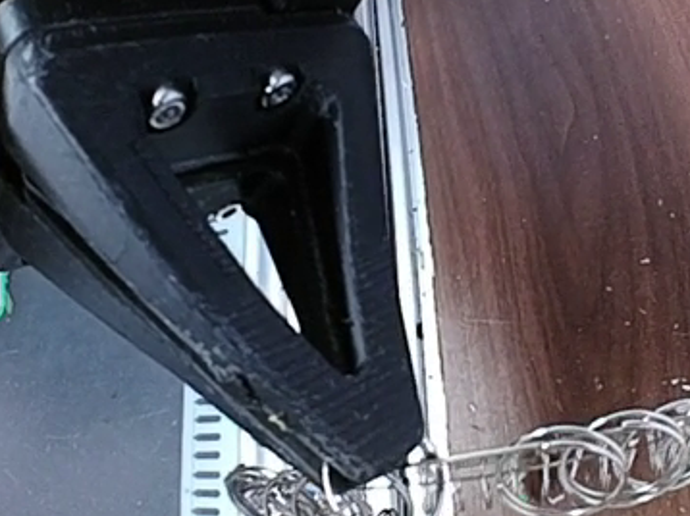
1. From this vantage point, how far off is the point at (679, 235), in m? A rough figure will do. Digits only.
0.32
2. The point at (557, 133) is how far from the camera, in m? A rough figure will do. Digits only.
0.36
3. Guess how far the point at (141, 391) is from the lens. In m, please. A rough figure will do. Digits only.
0.40
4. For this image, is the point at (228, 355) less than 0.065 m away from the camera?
Nope
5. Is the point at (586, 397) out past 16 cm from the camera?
Yep
